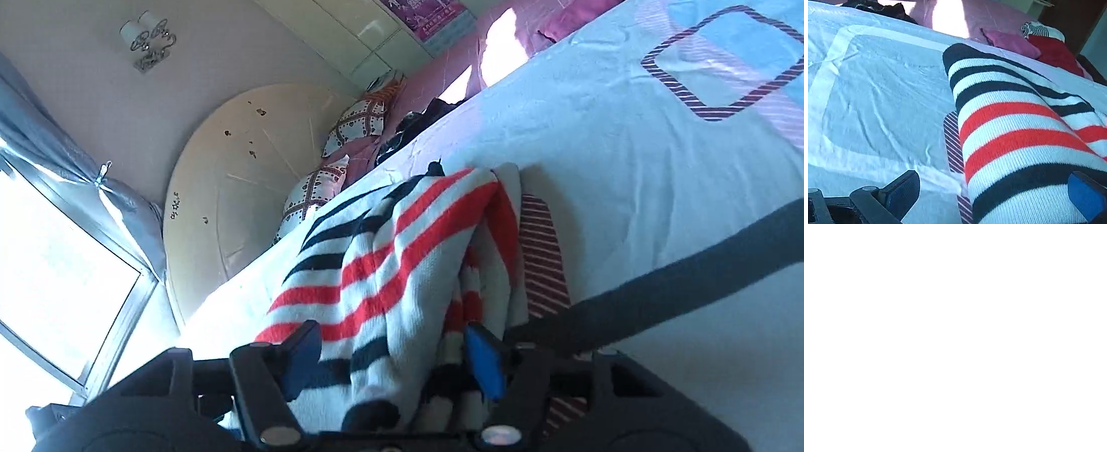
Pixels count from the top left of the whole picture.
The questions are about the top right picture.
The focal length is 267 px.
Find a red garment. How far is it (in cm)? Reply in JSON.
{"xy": [1055, 50], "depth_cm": 141.9}
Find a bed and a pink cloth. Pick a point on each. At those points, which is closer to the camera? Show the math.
Bed: at (817, 64), depth ≈ 26.4 cm
Pink cloth: at (1009, 40), depth ≈ 127.7 cm
Comparison: 26.4 < 127.7
Answer: bed
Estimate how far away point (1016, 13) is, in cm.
190.4
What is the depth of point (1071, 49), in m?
3.593
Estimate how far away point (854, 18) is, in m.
0.379
